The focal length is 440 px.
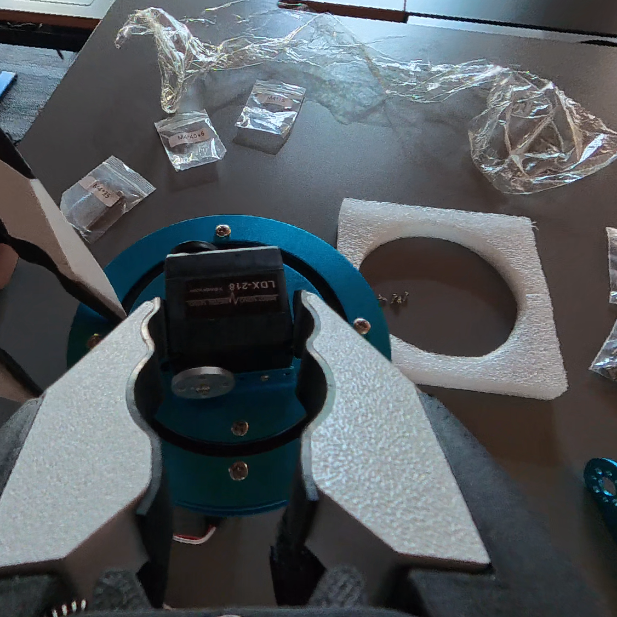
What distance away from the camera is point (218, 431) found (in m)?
0.142

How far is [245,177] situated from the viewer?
0.313 meters

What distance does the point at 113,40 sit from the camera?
382 millimetres

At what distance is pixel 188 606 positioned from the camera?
17.4 cm

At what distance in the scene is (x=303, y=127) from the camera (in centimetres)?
34.9

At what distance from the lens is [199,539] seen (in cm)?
18.3

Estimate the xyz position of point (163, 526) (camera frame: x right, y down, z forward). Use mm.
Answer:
(-27, 39, 73)

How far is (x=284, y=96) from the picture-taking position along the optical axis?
1.185 ft

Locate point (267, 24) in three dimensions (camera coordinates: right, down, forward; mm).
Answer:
(-44, -247, 405)

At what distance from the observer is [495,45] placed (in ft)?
1.419

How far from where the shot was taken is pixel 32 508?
0.061 meters

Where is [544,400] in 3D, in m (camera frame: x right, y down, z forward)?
(0.119, 0.050, 0.255)
